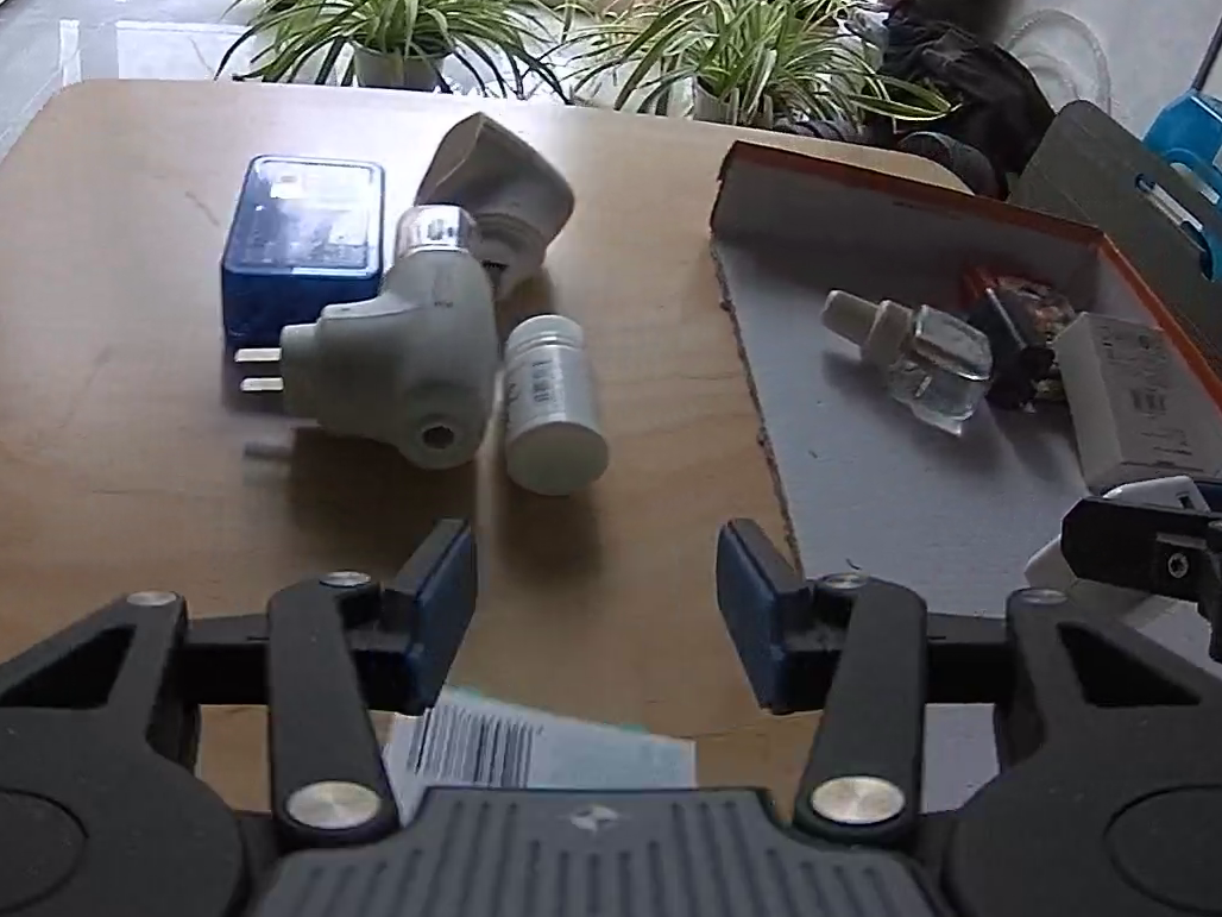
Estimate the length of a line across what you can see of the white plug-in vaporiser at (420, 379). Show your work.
Real size ≈ 5.7 cm
Opposite edges: (356, 302), (478, 449)
Size in pixels = √((478 - 356)² + (449 - 302)²) = 191 px
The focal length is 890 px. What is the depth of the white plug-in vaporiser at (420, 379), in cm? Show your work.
Distance from the camera = focal length · real size / size in pixels = 890 · 5.7 / 191 = 26.6 cm
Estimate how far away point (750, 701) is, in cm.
23.5
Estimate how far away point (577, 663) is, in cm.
23.5
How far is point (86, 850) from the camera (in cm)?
4.9
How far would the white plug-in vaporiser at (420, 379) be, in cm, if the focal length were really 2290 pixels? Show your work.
Distance from the camera = focal length · real size / size in pixels = 2290 · 5.7 / 191 = 68.3 cm
